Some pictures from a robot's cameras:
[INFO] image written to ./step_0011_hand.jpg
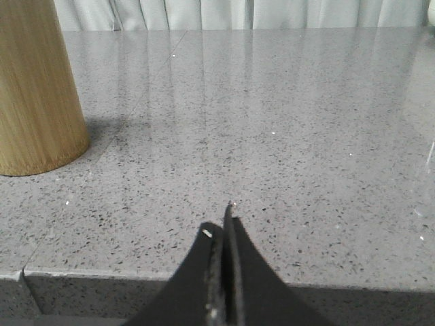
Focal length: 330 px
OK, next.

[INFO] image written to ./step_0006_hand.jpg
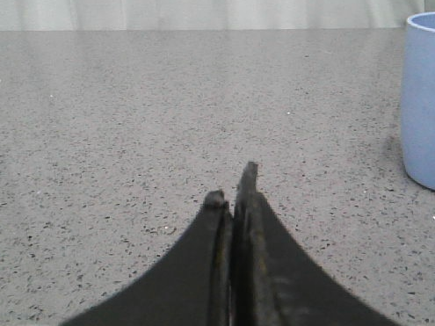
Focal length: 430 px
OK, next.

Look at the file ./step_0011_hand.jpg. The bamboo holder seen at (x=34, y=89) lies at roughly 23.5 centimetres from the camera.
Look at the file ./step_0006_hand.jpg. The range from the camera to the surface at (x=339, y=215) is 26.1 centimetres.
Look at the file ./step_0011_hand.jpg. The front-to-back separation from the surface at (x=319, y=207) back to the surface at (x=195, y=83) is 21.5 centimetres.
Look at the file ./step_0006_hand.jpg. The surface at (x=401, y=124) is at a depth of 28.3 centimetres.
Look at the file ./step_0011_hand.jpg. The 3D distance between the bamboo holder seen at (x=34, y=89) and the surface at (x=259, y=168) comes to 17.3 centimetres.
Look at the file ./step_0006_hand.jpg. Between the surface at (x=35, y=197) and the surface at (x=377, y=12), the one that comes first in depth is the surface at (x=35, y=197).
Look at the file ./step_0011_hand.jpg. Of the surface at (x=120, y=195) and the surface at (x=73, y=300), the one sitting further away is the surface at (x=120, y=195).
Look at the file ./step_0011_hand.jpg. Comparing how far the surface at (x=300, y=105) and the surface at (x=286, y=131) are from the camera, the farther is the surface at (x=300, y=105).
